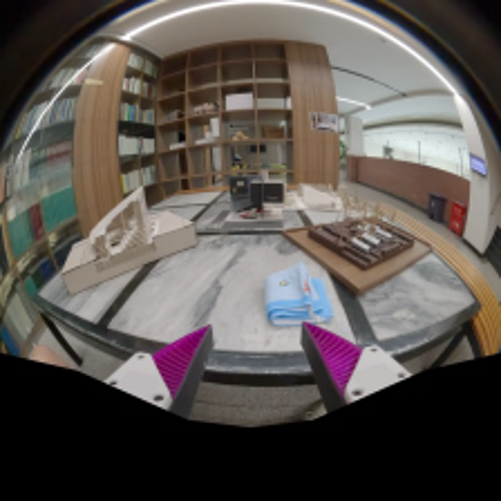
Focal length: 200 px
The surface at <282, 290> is 42 mm above the tabletop.
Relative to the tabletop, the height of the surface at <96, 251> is 107 mm.
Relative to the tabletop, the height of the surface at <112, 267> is 39 mm.
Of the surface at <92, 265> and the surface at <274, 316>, the surface at <92, 265> is higher.
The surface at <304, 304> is 40 mm above the tabletop.
